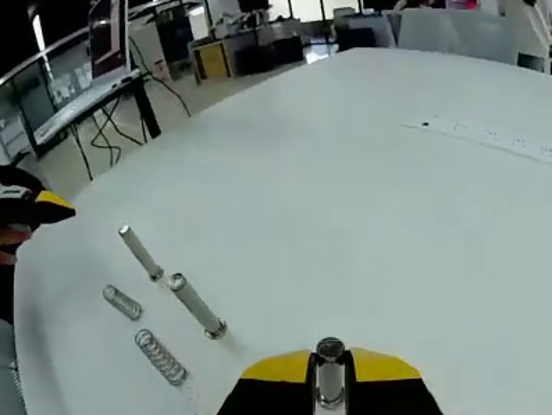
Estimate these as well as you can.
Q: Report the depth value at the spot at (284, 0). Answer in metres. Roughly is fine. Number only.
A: 4.53
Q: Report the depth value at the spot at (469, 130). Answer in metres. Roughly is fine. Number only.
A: 0.34
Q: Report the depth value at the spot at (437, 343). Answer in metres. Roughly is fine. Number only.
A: 0.14
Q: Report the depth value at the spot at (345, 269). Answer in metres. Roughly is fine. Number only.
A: 0.21
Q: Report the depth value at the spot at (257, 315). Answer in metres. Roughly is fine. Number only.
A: 0.20
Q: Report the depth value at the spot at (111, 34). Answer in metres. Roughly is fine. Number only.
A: 0.54
